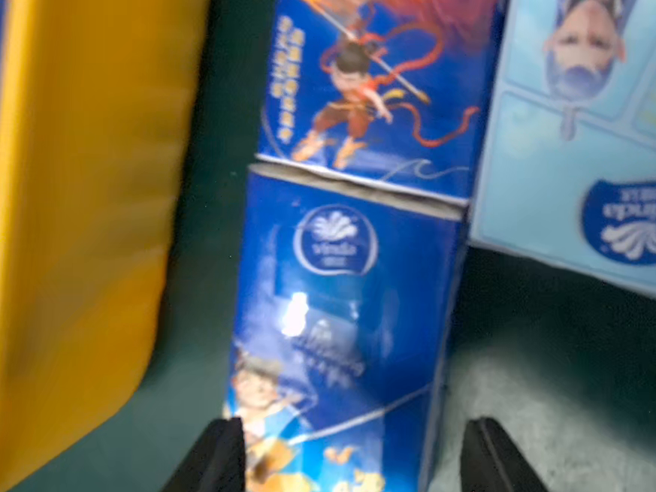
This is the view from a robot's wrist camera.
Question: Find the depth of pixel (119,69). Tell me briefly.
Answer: The range from the camera to pixel (119,69) is 4.8 inches.

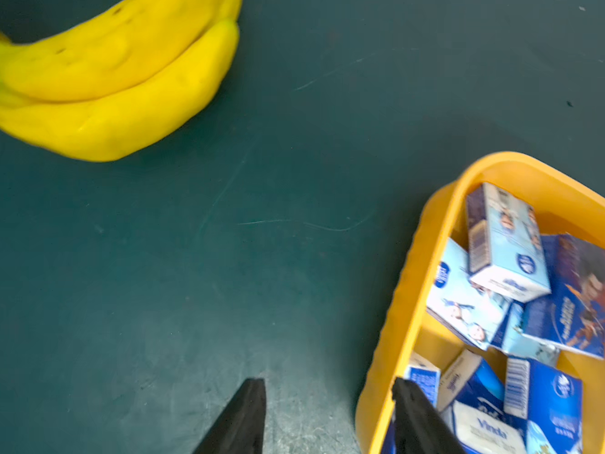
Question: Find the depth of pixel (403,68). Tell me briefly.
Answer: The range from the camera to pixel (403,68) is 10.0 inches.

